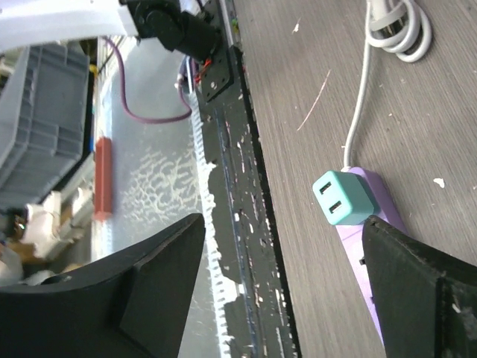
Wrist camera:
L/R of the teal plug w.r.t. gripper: right
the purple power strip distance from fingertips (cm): 15.3
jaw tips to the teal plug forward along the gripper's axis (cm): 6.2
